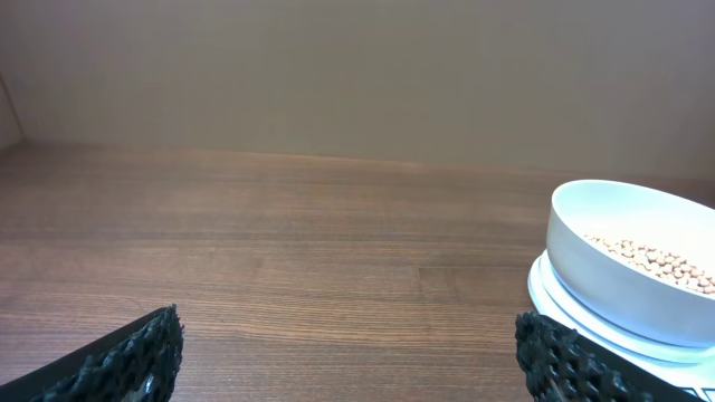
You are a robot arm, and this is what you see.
Distance the end effector must still advance to draw level with the white bowl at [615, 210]?
A: 140mm
B: 248mm
C: 441mm
Answer: B
Q: lateral offset of the white scale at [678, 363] from the end effector's fingertips.
A: 234mm to the right
B: 234mm to the left
Answer: A
Which direction and how far sideways to align the fingertips with the white bowl?
A: 255mm to the left
B: 255mm to the right
Answer: B
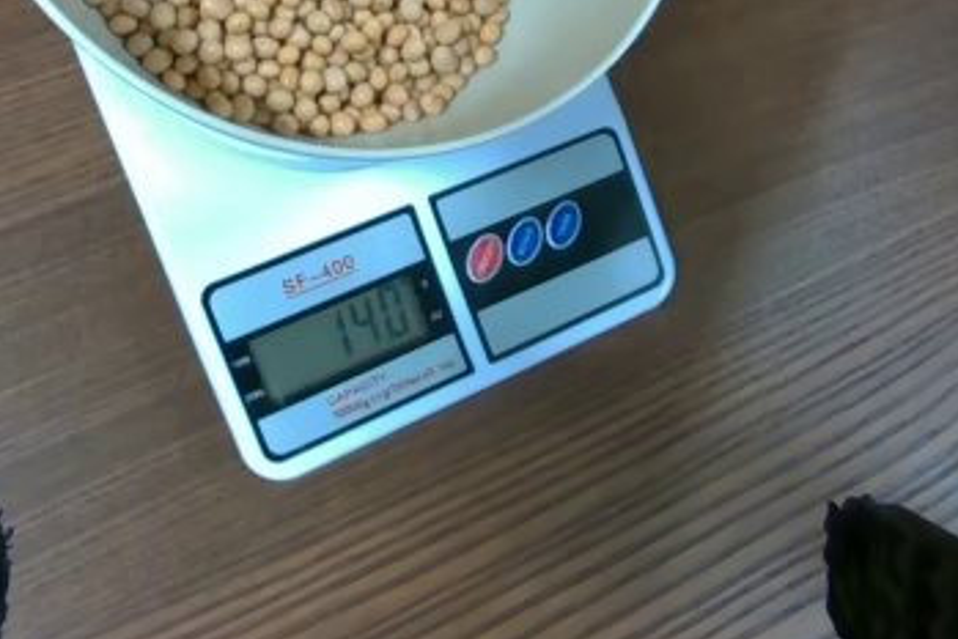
Distance the end effector must still advance to draw level with the small white scale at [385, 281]?
A: 163mm
B: 461mm
C: 274mm
Answer: A
Q: lateral offset of the small white scale from the end effector's fingertips. I need it in millimeters.
Answer: 16mm to the left
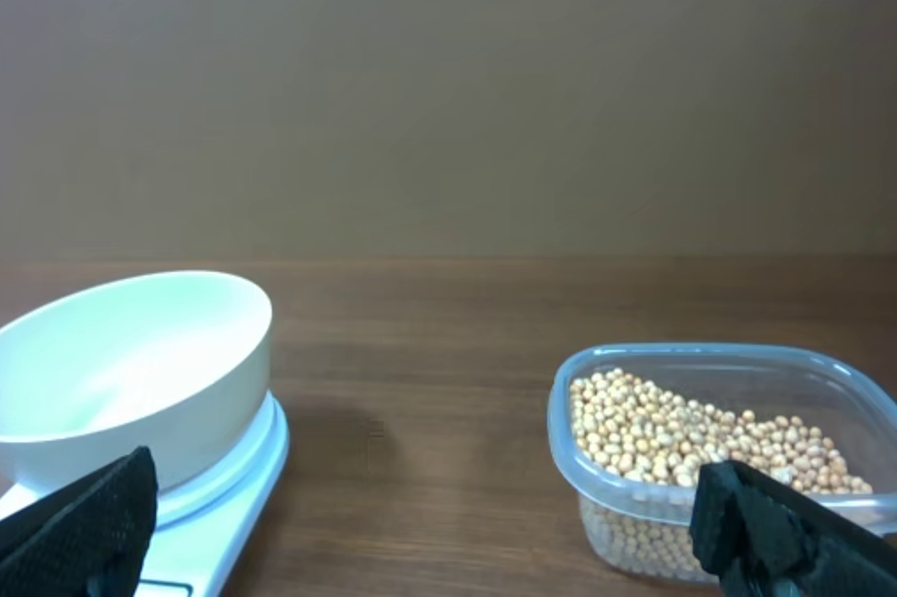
Distance the end effector must still advance to draw level with the white bowl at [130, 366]?
A: 140mm
B: 255mm
C: 462mm
Answer: B
Q: lateral offset of the white bowl from the end effector's fingertips.
A: 208mm to the left
B: 208mm to the right
Answer: A
